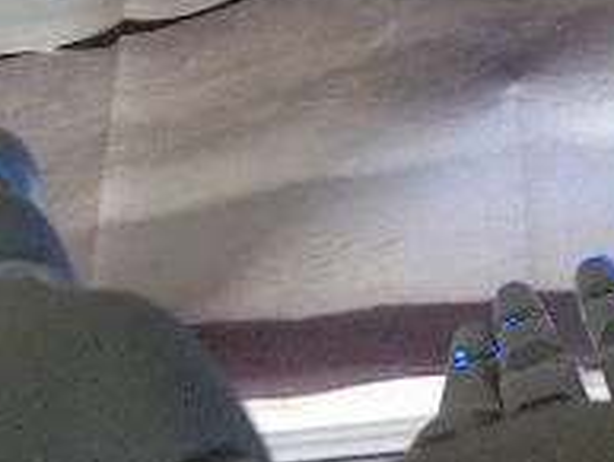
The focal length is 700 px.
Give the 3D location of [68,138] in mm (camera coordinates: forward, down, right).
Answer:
(435, -51, -141)

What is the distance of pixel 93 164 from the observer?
415 millimetres

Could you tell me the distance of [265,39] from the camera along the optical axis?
371 millimetres

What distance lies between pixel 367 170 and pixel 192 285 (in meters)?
0.101

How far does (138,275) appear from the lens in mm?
369

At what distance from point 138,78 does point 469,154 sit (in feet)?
0.668

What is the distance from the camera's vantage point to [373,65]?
12.91 inches

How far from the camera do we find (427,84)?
1.026 feet

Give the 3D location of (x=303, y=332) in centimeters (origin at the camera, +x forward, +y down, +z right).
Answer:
(32.2, 4.3, 0.0)

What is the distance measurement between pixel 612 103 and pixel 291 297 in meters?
0.159

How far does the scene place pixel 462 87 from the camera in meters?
0.305

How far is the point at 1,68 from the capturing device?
18.13 inches

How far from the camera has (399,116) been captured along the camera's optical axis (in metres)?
0.316

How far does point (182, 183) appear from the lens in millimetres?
370

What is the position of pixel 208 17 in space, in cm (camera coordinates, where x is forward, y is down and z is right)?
(39.8, -10.9, -5.3)
